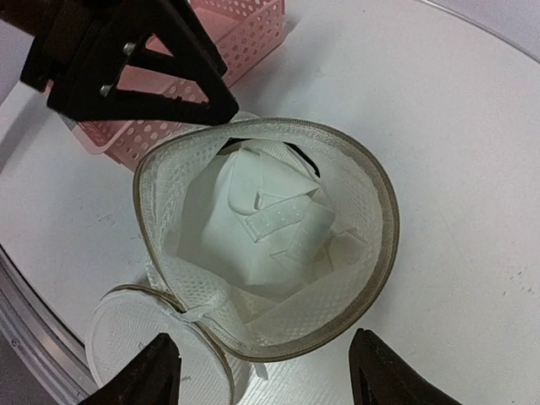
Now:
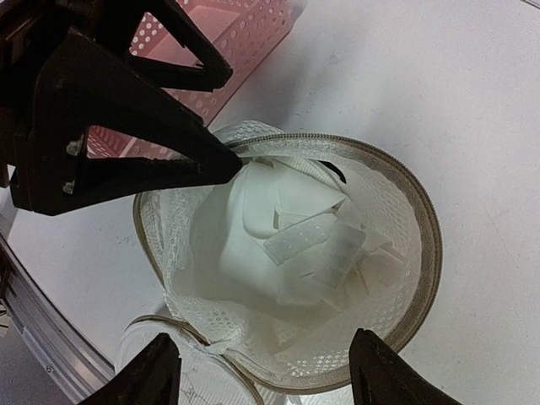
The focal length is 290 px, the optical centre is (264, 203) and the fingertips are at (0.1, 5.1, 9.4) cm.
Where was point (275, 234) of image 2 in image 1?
[256, 212]
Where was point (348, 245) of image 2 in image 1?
[320, 224]
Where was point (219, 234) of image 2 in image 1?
[205, 211]
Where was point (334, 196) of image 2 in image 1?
[310, 184]
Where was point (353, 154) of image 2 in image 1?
[331, 141]
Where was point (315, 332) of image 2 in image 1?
[285, 303]
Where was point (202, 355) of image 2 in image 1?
[177, 322]
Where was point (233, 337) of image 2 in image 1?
[211, 302]
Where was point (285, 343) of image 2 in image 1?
[256, 314]
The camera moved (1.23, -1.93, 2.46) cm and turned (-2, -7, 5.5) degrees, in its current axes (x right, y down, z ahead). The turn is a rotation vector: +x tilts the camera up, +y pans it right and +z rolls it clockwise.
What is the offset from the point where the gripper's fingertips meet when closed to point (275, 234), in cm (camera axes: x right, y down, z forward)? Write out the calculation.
Same point in image 1: (256, 212)
Lens distortion: small
With the camera's turn undone = (256, 212) rotated by (2, 7, -5.5) degrees = (292, 201)
Disparity in y = 201 - 234 = -33 px
Pixels from centre = 201 - 203 = -2 px
Depth = (focal length * move down - pixels from centre * move ahead) / disparity = (290 * (-1.93) - (-2) * 2.46) / (-33) = (-559.7 - (-4.92)) / (-33) = -554.78 / (-33) = 16.8 cm
Right of the camera = (x - centre x) * depth / focal length = (275 - 264) * 16.8 / 290 = 0.6 cm
Down from the camera = (y - centre y) * depth / focal length = (234 - 203) * 16.8 / 290 = 1.8 cm
Offset = (right, down, depth) - fingertips = (0.6, 1.8, 16.8) - (0.1, 5.1, 9.4) = (0.5, -3.3, 7.4) cm
If I closed now, would that point be between the fingertips? no
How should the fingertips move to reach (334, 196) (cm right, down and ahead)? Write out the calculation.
Same point in image 1: (310, 184)
Lens distortion: small
With the camera's turn undone = (310, 184) rotated by (2, 7, -5.5) degrees = (345, 167)
Disparity in y = 167 - 196 = -29 px
Pixels from centre = 167 - 203 = -36 px
Depth = (focal length * move down - pixels from centre * move ahead) / disparity = (290 * (-1.93) - (-36) * 2.46) / (-29) = (-559.7 - (-88.56)) / (-29) = -471.14 / (-29) = 16.2 cm
Right of the camera = (x - centre x) * depth / focal length = (334 - 264) * 16.2 / 290 = 3.9 cm
Down from the camera = (y - centre y) * depth / focal length = (196 - 203) * 16.2 / 290 = -0.4 cm
Offset = (right, down, depth) - fingertips = (3.9, -0.4, 16.2) - (0.1, 5.1, 9.4) = (3.8, -5.5, 6.8) cm
If I closed now, would that point be between the fingertips? no
